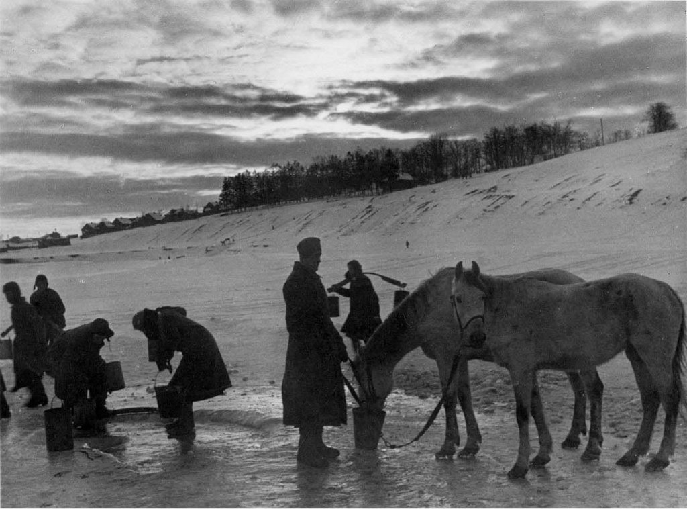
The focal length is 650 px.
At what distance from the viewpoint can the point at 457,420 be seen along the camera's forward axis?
7.82 metres

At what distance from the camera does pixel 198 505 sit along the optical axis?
5.40 m

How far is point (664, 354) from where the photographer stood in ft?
18.6

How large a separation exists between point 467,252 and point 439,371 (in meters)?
26.8

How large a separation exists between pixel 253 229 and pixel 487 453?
243ft

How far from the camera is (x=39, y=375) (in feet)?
33.4

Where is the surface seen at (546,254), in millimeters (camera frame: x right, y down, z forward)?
(8584, 14, 27672)

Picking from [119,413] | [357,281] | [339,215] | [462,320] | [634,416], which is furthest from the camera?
[339,215]

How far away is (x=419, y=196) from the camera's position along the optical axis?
67062mm

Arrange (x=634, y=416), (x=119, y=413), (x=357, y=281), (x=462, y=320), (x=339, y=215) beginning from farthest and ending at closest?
1. (x=339, y=215)
2. (x=357, y=281)
3. (x=119, y=413)
4. (x=634, y=416)
5. (x=462, y=320)

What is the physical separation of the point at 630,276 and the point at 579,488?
1.92 m

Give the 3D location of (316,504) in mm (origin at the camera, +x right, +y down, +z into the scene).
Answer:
(-216, 2035, 5328)

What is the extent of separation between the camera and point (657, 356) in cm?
568

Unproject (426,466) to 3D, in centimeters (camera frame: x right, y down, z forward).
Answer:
(79, 202, 624)

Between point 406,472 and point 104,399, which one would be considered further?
point 104,399

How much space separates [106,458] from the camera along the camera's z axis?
7.13m

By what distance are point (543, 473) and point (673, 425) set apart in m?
1.20

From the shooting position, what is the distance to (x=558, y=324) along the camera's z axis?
5.98m

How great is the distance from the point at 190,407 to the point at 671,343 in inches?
202

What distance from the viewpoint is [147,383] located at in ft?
37.2

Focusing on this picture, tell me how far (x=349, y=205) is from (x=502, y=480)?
6968cm

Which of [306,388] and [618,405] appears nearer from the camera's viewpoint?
[306,388]

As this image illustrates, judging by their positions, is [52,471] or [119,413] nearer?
[52,471]
